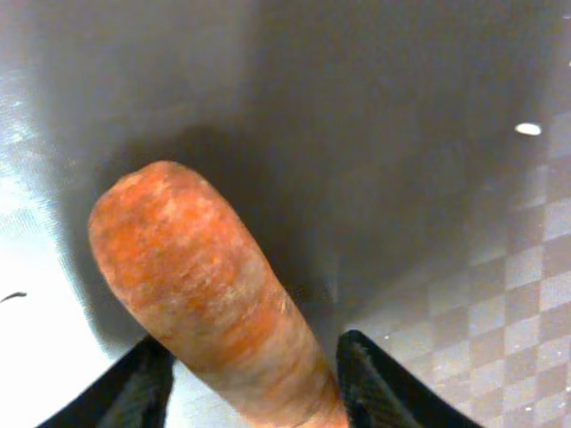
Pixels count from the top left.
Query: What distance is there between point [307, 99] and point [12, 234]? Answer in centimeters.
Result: 6.9 cm
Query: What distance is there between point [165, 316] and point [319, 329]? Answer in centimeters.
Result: 5.3 cm
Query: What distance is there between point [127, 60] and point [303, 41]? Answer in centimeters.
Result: 3.6 cm
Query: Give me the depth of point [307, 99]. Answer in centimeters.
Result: 8.5 cm
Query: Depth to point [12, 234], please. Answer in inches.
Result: 3.0 in
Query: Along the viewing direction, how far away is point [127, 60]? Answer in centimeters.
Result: 7.2 cm
